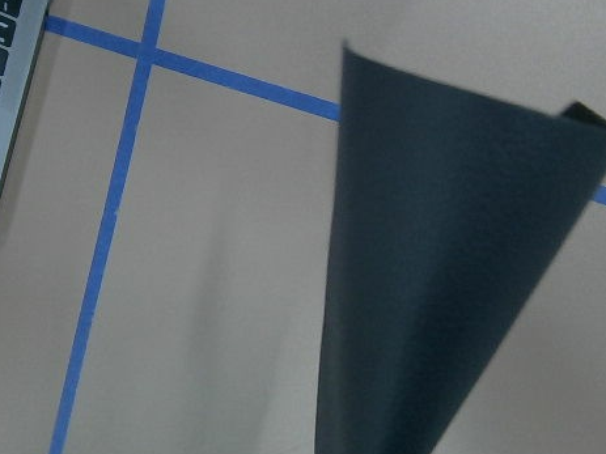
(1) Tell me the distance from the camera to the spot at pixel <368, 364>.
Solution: approx. 131 millimeters
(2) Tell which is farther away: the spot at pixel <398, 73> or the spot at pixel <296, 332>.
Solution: the spot at pixel <296, 332>
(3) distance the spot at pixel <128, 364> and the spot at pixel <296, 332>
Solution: approx. 123 millimeters
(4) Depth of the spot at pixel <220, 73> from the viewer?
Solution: approx. 370 millimeters
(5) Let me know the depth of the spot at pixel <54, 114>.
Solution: approx. 391 millimeters
